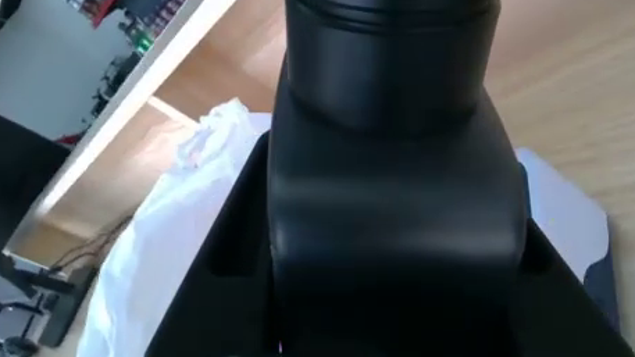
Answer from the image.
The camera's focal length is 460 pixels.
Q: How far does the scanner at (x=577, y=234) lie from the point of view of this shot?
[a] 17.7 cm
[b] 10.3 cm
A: a
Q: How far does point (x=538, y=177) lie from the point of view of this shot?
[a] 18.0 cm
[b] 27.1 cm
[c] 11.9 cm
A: a
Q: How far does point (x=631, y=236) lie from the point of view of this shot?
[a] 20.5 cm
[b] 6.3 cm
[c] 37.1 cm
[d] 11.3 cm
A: a
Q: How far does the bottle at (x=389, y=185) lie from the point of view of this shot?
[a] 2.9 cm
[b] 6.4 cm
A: b
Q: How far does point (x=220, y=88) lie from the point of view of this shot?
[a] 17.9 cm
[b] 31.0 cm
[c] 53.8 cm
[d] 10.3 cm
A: c
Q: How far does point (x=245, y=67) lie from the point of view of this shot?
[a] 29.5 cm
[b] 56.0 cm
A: b
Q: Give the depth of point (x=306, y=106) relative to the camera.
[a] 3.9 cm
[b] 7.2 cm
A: b
